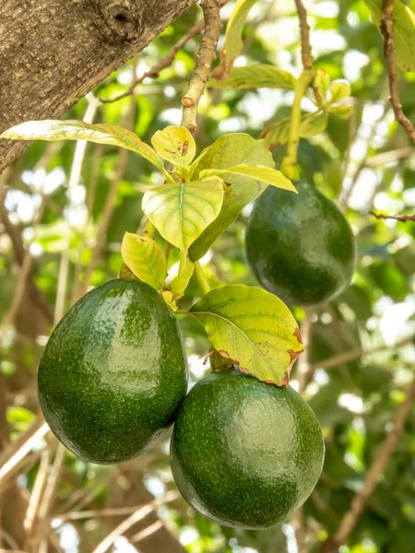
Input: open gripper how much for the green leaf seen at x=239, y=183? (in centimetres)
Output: 4.4
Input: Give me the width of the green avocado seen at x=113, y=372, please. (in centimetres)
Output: 8.6
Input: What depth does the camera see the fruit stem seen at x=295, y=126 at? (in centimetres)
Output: 86.2
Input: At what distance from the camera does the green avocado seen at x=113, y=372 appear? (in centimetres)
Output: 66.4
